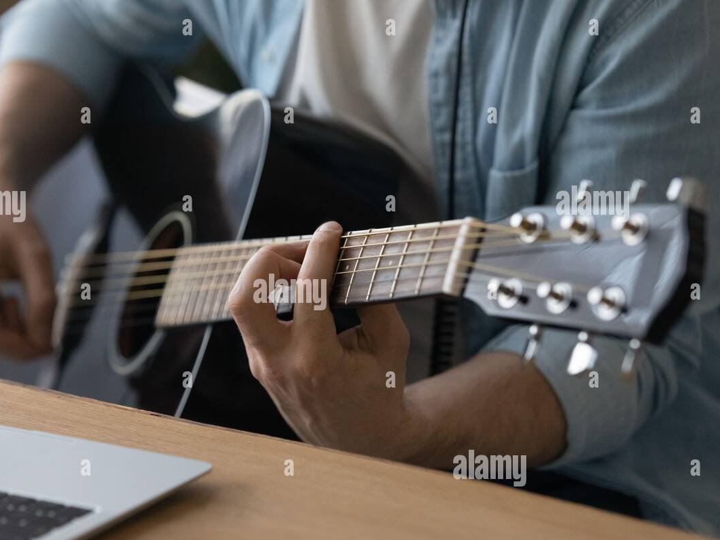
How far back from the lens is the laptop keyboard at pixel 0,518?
83.9 cm
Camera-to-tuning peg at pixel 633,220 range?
88.0 cm
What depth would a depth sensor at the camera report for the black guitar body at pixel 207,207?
140.7 cm
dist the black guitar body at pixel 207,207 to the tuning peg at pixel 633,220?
62.3 cm
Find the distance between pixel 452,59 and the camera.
132.7 cm
